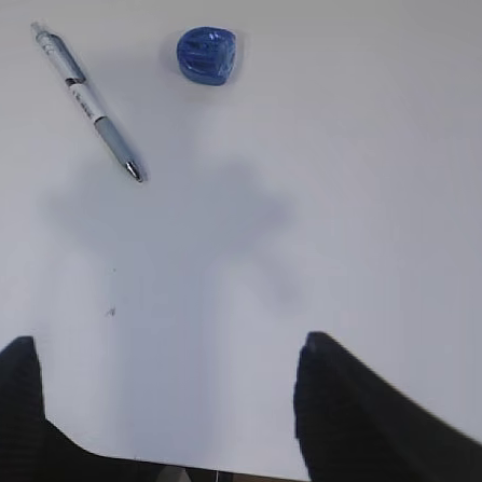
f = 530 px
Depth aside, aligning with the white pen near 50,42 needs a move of 3.1 in to the left and 1.6 in up.
